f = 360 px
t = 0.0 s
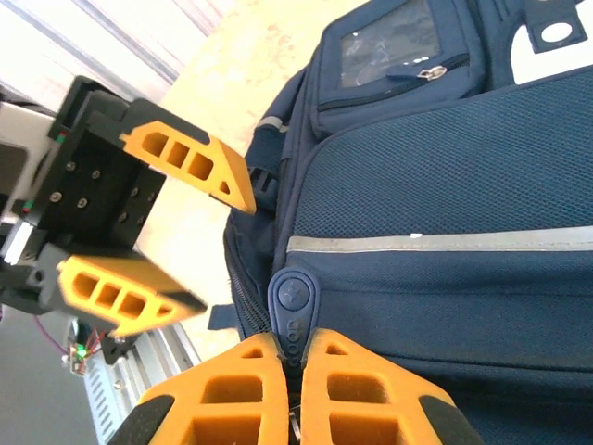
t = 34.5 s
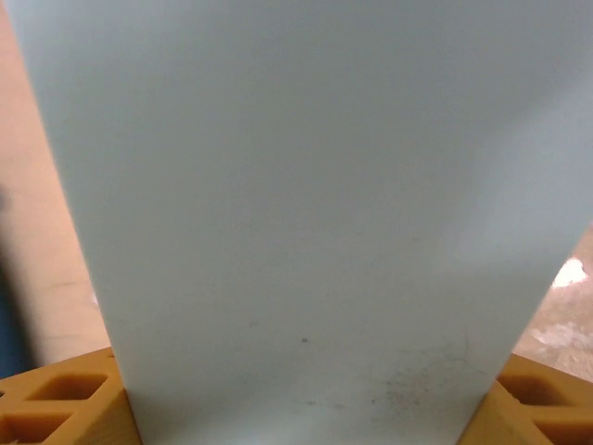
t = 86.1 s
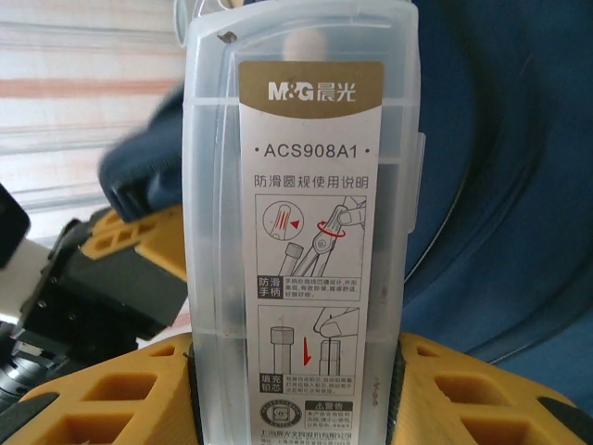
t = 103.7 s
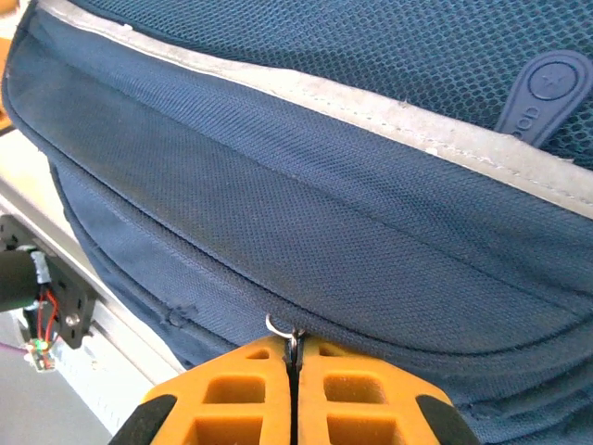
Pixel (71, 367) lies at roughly 0.39 m from the camera.
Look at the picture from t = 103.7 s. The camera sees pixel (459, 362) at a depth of 0.08 m.
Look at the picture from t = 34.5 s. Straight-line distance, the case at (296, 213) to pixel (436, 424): 0.04 m.
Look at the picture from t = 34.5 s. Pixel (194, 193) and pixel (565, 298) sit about 0.14 m from each other.
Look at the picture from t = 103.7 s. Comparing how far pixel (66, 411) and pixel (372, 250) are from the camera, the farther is pixel (66, 411).
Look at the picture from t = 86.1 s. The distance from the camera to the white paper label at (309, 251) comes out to 0.07 m.
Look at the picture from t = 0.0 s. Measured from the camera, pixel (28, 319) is 0.62 m away.
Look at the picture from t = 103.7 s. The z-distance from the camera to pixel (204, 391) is 0.06 m.
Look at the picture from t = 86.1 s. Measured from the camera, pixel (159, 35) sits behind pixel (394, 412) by 0.70 m.
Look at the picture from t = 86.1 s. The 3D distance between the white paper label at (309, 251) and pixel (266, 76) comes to 0.03 m.
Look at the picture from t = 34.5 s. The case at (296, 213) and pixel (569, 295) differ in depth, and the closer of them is the case at (296, 213).
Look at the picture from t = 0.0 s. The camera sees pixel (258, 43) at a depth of 0.54 m.
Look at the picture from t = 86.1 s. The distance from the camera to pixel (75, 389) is 0.06 m.
